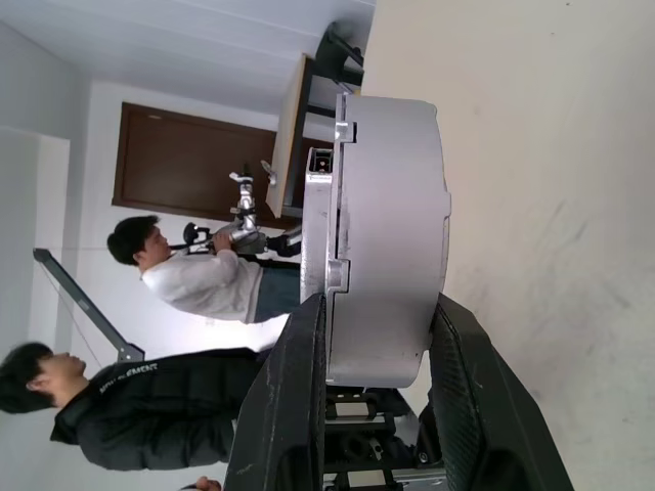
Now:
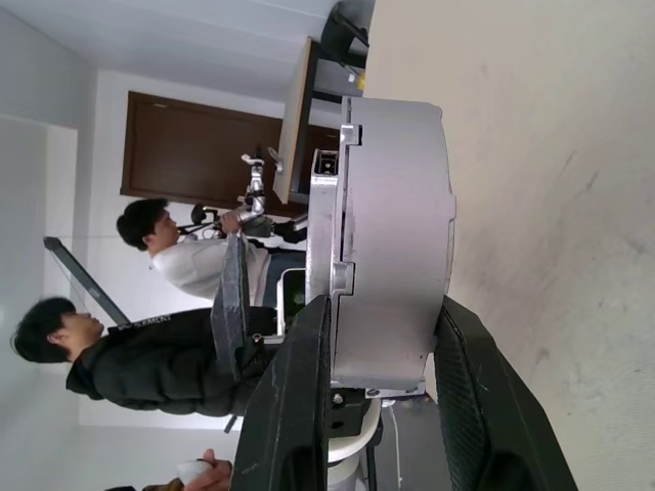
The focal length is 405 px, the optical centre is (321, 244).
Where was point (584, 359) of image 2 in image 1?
[575, 405]
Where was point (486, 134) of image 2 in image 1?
[480, 174]
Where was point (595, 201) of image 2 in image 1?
[584, 252]
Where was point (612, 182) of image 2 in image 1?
[600, 236]
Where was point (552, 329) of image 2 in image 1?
[544, 372]
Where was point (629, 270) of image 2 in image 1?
[617, 323]
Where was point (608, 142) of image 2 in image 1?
[596, 198]
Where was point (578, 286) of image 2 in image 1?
[569, 333]
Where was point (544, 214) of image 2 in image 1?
[536, 259]
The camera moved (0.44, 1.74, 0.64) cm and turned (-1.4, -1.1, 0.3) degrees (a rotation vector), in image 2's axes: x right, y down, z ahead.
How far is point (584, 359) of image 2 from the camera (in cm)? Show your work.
Same point in image 1: (575, 405)
Lens distortion: small
Without the rotation = (575, 405) rotated by (1.4, 1.1, -0.3) degrees = (584, 394)
Shift in y = 394 - 359 = 35 px
Pixels from centre = 394 - 244 = 150 px
Depth = (focal length * move down - pixels from centre * move ahead) / shift = (405 * 1.74 - 150 * 0.64) / 35 = (704.7 - 96) / 35 = 608.7 / 35 = 17.4 cm
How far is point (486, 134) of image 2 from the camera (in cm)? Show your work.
Same point in image 1: (480, 174)
Lens distortion: small
Without the rotation = (480, 174) rotated by (1.4, 1.1, -0.3) degrees = (489, 162)
Shift in y = 162 - 134 = 28 px
Pixels from centre = 162 - 244 = -82 px
Depth = (focal length * move down - pixels from centre * move ahead) / shift = (405 * 1.74 - (-82) * 0.64) / 28 = (704.7 - (-52.48)) / 28 = 757.18 / 28 = 27.0 cm
